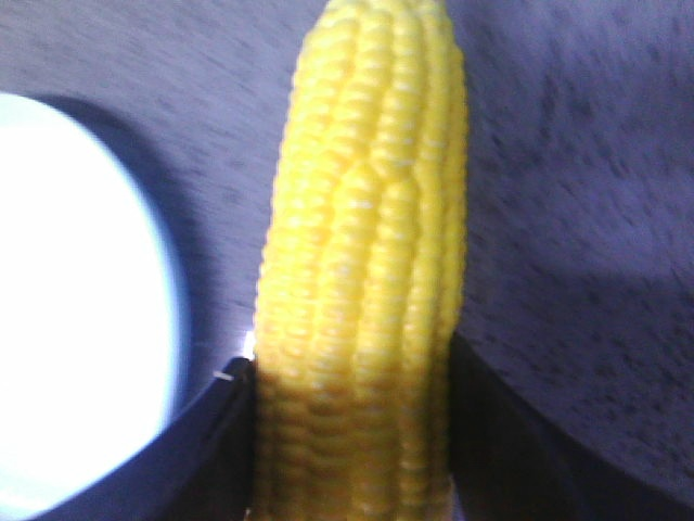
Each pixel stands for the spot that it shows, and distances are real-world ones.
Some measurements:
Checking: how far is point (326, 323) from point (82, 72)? Around 7.5 in, point to point.
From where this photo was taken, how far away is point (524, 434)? I'd estimate 3.0 in.
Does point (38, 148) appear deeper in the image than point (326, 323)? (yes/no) Yes
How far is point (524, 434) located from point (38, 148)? Around 8.8 in, point to point.
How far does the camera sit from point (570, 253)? It's 6.5 in away.
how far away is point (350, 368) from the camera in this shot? It's 3.9 in away.
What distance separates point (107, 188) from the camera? Approximately 8.3 in.
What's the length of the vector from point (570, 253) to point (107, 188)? About 6.7 in apart.
